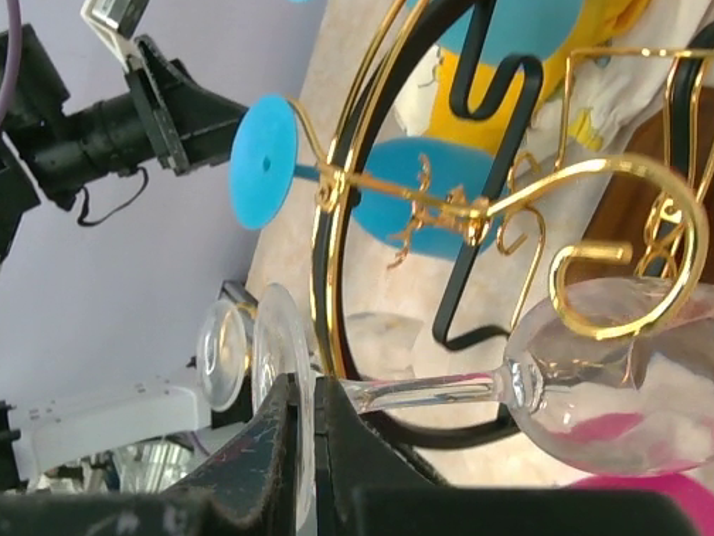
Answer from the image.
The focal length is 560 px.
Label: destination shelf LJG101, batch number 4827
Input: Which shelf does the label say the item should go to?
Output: LJG101
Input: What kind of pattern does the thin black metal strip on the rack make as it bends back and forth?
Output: A wavy, serpentine pattern
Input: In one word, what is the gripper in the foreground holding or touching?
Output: Glass
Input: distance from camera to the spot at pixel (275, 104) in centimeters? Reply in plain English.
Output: Approximately 30.3 cm.
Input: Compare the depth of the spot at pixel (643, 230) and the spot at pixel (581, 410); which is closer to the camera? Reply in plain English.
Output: The spot at pixel (581, 410) is in front.
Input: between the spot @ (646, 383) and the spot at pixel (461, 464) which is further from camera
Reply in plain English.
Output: The spot at pixel (461, 464), it's more distant.
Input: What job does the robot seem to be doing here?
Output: Moving a wine glass at a rack
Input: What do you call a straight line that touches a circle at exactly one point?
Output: A tangent
